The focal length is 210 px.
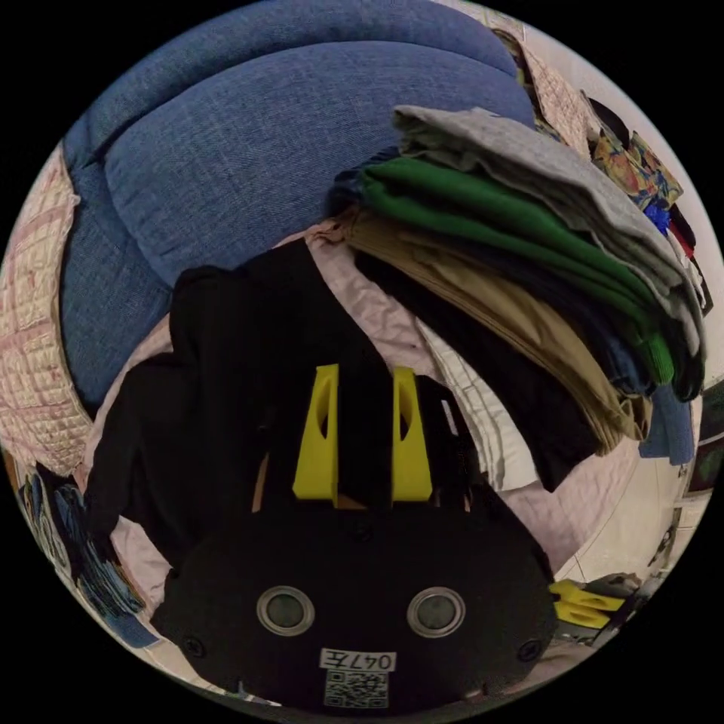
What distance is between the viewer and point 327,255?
0.19 meters

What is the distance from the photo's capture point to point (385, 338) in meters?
0.16

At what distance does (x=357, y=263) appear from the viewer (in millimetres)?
183

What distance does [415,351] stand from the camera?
0.512 ft

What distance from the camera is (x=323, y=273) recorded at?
19.0cm

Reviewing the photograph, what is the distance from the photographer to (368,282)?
0.18 metres
